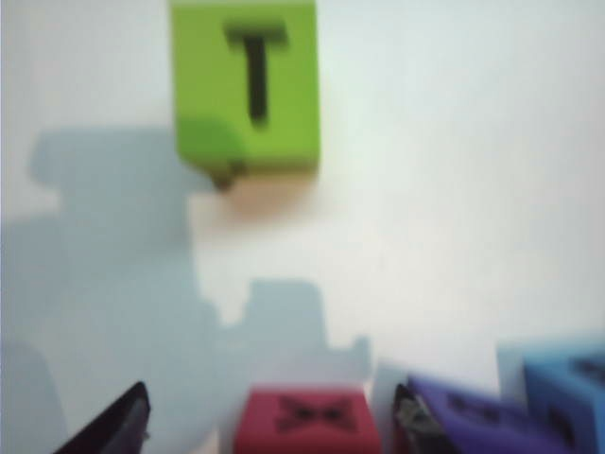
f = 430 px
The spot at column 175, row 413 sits 196 mm from the camera.
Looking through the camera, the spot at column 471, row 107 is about 194 mm away.
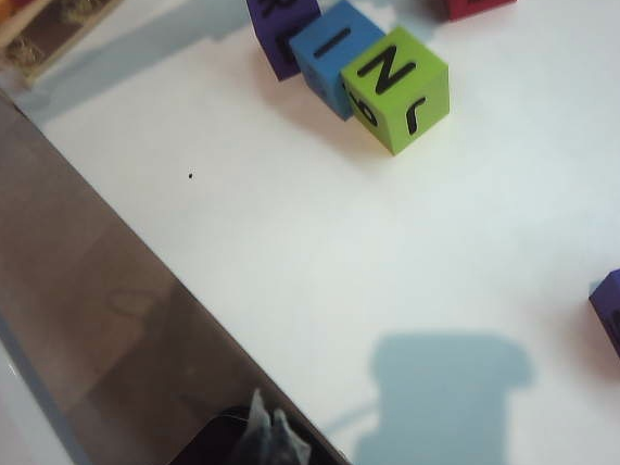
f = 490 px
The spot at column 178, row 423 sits 1100 mm from the camera.
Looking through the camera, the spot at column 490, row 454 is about 269 mm away.
